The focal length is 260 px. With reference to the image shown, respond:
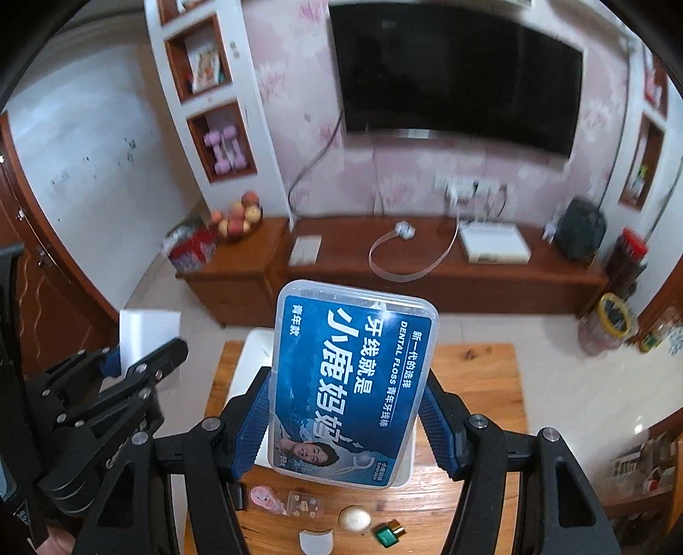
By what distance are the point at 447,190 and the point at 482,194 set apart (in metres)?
0.186

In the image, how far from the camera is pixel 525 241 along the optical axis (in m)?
1.060

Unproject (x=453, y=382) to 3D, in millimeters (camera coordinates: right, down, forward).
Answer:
(202, 151, 450)

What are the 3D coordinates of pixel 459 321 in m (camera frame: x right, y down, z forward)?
(0.572, 0.098, 1.241)

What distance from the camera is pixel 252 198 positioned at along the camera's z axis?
1.070 metres

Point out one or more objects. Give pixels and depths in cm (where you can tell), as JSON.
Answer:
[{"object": "wooden table", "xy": [474, 384], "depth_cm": 44.0}, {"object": "clear packet", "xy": [305, 504]}, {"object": "round cream lid", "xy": [354, 519], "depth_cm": 30.7}, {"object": "blue dental floss box", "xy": [348, 384], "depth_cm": 9.2}]

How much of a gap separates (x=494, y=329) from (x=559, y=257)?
51.6 cm

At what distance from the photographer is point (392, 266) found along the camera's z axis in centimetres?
103.8

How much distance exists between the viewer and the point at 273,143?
3.305ft

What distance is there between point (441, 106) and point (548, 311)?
3.787 ft

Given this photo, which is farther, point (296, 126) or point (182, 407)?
point (182, 407)

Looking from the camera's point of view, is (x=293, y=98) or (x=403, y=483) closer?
(x=403, y=483)

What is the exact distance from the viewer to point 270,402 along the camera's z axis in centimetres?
9.6

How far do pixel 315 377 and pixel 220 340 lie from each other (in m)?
1.428

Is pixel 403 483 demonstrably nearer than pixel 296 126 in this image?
Yes

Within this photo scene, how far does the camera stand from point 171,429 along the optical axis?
101.2 cm

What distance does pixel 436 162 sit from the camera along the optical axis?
39.50 inches

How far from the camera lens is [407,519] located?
30.8cm
